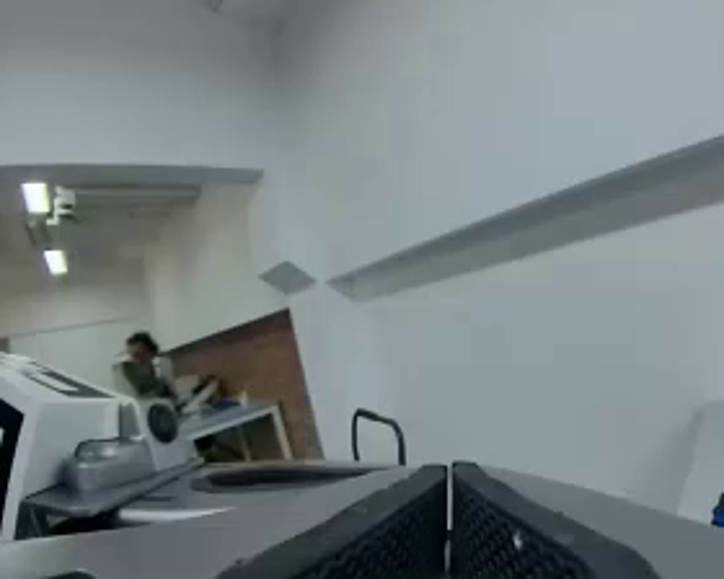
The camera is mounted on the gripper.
Tell me the distance between the camera and pixel column 394, row 164. Give it in m. Round it. Format: JSON
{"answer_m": 1.3}
Which is at less depth: pixel column 296, row 389 or pixel column 624, row 352? Format: JSON
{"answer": "pixel column 624, row 352"}
From the camera, how far is pixel column 515, row 184? Give it in m. Round it. Format: JSON
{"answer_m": 0.9}
is pixel column 153, row 34 nearer to camera compared to pixel column 146, row 303
Format: JSON
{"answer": true}
From where this photo was taken, how far away is pixel column 438, row 451? Give it in m. Round it. Format: JSON
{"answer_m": 1.5}
Estimate the distance that separates pixel column 394, row 164 and pixel column 153, row 34. Give it in m. Round it. Format: JSON
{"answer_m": 1.3}
